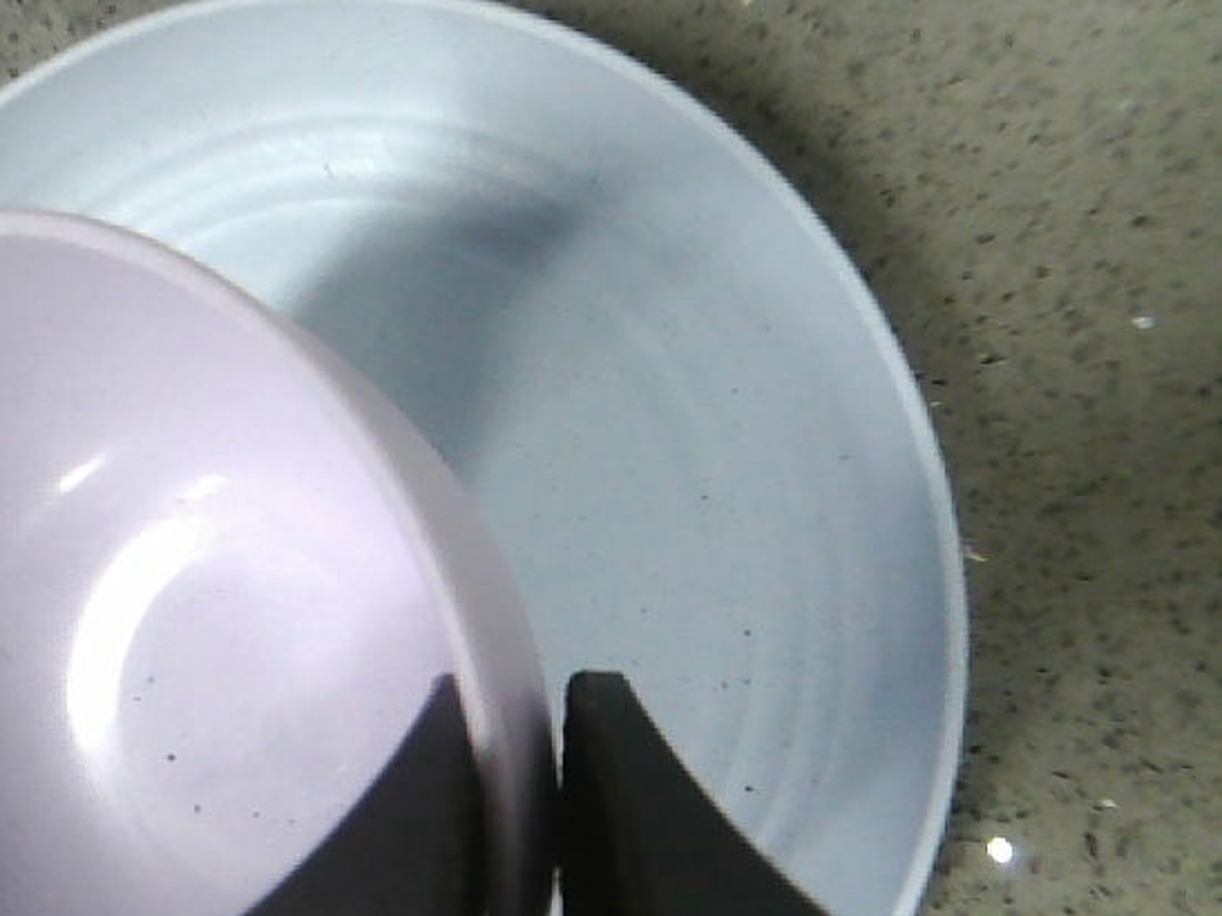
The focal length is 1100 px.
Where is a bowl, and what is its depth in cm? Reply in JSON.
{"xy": [90, 651], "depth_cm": 16.7}
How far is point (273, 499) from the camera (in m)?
0.159
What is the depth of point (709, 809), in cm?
8.9
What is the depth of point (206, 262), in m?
0.216
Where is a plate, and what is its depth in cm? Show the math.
Pixel: (713, 425)
Edge pixels: (100, 43), (966, 649)
Apparent span = √((966 − 100)² + (649 − 43)²) = 1057 px
Real span ≈ 18.6 cm
Distance = focal length × real span / apparent span = 1100 × 18.6 / 1057 = 19.4 cm
